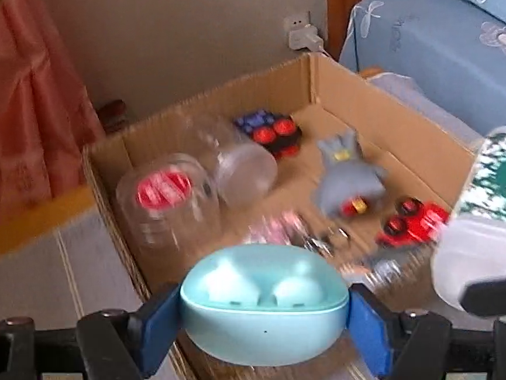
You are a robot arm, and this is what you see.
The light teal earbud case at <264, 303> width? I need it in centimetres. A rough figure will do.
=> 5
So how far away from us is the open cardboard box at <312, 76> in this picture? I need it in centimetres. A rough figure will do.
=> 45
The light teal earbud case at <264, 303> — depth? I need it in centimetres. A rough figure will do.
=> 13
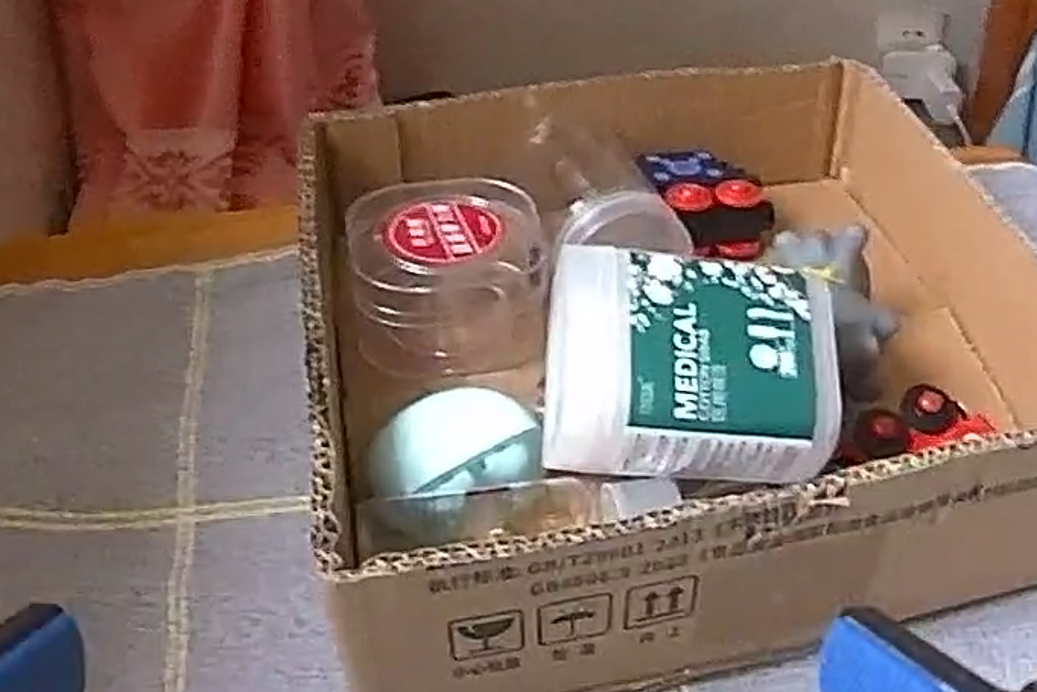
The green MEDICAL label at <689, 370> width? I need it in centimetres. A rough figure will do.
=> 5
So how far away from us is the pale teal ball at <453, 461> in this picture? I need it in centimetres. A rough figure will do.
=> 35
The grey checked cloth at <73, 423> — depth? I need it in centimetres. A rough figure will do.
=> 43
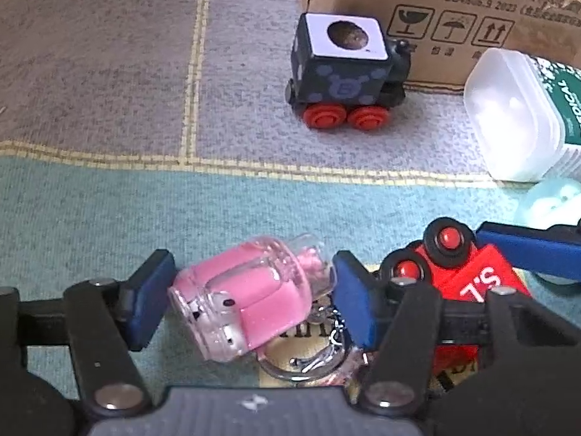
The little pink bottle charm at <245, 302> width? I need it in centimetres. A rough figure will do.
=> 3
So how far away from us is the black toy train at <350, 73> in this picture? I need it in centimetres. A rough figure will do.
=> 18
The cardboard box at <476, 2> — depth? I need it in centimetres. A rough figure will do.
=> 19
